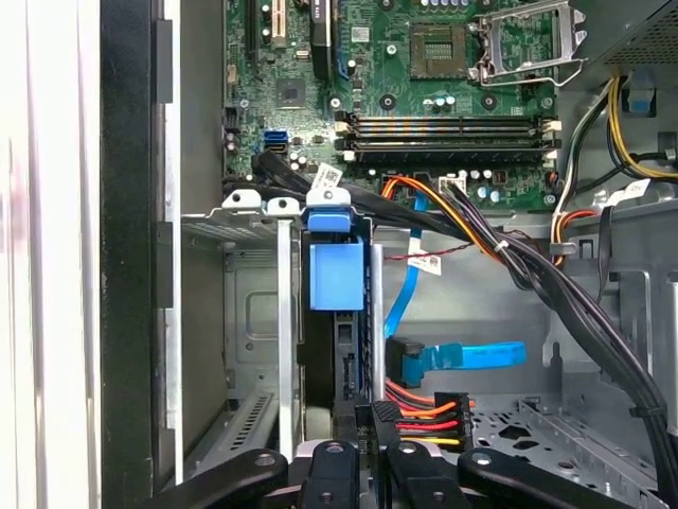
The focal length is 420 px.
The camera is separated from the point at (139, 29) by 15.1 cm.
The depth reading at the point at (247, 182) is 26.6 cm.
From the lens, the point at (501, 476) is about 10.0 cm away.
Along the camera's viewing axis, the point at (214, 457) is 20.1 cm out.
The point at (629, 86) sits 31.5 cm from the camera.
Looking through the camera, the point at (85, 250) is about 32.8 cm away.
